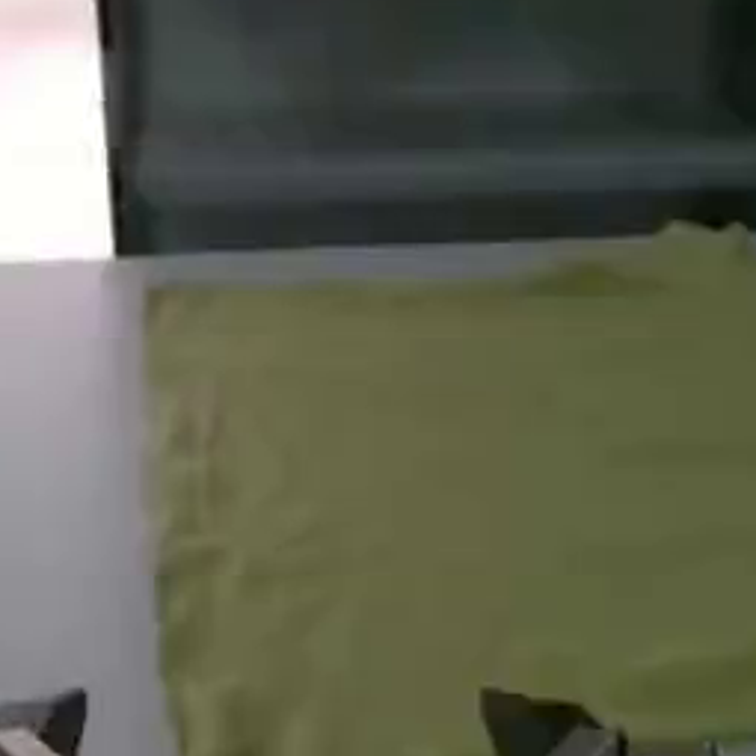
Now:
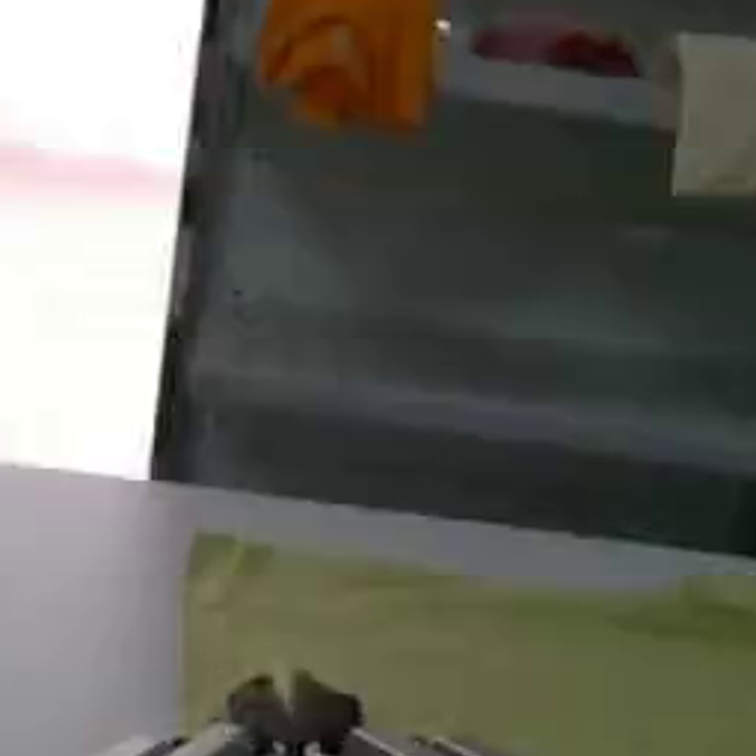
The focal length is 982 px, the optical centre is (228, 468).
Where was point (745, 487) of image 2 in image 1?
[678, 210]
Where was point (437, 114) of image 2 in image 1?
out of view
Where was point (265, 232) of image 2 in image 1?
[187, 39]
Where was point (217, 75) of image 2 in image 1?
out of view
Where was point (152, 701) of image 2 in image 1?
[131, 393]
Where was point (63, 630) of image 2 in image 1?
[56, 362]
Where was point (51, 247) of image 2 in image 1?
out of view
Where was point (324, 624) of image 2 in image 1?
[261, 329]
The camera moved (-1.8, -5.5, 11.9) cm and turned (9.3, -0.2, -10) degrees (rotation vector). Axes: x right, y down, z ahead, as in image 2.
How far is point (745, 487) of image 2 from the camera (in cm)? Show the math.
Match in image 1: (678, 210)
Lens distortion: small
With the camera's turn undone = (678, 210) rotated by (-9.3, 0.2, 10) degrees = (696, 453)
Shift in x = 696 − 745 = -49 px
Pixels from centre = 696 − 228 = 468 px
Depth = (focal length × move right − pixels from centre × move ahead) / shift = (982 × (-1.8) − 468 × 11.9) / (-49) = (-1767.6 − 5569.2) / (-49) = -7336.8 / (-49) = 149.7 cm
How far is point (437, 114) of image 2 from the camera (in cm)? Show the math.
Match in image 1: out of view, so can't triangulate
Estimated depth ≈ 134.2 cm
